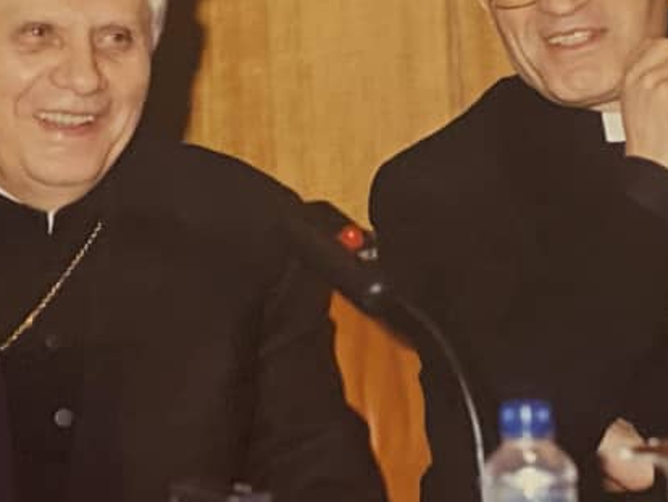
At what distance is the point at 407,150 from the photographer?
2.42 m

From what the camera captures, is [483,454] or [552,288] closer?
[483,454]

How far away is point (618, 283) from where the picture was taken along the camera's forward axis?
6.05 ft

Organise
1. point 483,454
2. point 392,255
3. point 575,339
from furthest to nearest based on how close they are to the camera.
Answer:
point 392,255 > point 575,339 > point 483,454

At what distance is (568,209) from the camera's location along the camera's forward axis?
225cm

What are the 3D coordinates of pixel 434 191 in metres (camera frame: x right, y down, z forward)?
(0.14, -0.08, 2.29)

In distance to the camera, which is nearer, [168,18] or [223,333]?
[223,333]

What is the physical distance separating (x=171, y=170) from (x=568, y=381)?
685mm

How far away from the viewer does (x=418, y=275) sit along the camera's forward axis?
7.24 ft

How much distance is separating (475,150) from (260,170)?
38cm

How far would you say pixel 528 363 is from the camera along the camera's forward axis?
1.91 metres

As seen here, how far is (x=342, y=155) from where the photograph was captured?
2.58 m

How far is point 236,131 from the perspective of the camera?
257 centimetres

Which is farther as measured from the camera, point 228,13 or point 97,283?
point 228,13

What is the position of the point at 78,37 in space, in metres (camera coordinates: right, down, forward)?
(-0.33, -0.27, 2.10)

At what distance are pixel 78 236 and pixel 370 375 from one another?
1.49 feet

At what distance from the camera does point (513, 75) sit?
8.15 feet

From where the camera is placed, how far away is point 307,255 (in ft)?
4.13

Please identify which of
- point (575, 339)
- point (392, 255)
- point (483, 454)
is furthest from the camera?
point (392, 255)

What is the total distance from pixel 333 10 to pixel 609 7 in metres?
0.49

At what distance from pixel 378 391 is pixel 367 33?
601mm

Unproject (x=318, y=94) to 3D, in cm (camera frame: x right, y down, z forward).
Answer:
(-2, -25, 256)

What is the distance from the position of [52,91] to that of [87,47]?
0.24 feet
